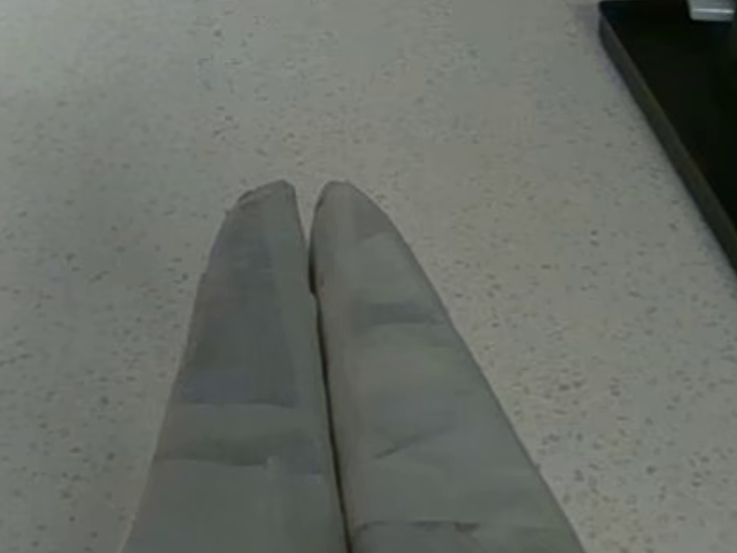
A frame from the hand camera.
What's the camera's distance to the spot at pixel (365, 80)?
approximately 59.1 centimetres

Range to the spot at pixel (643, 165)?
approximately 54.6 centimetres

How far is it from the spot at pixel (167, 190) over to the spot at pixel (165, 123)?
approximately 5.5 centimetres

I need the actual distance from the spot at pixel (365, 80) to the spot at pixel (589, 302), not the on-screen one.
approximately 18.3 centimetres

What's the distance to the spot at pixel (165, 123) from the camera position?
approximately 55.6 centimetres

